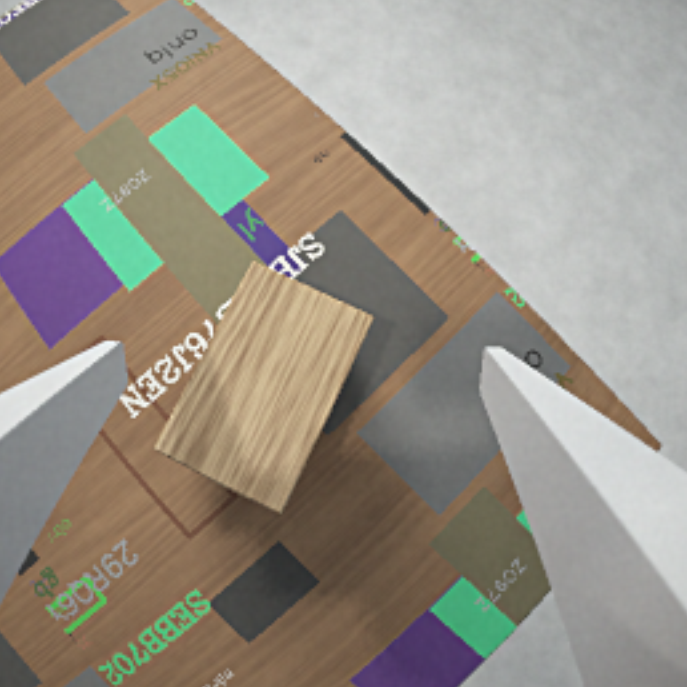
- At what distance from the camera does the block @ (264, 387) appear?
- It's roughly 0.201 m from the lens.
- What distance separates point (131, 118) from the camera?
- It's 0.301 m away.
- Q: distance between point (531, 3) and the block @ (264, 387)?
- It's about 1.317 m.
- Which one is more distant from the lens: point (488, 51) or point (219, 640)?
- Point (488, 51) sits farther back.
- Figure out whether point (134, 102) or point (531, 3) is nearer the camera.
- Looks like point (134, 102).
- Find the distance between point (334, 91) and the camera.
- About 1.022 m from the camera.
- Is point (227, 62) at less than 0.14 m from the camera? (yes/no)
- No
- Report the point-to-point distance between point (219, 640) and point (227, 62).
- About 0.320 m, straight-line.
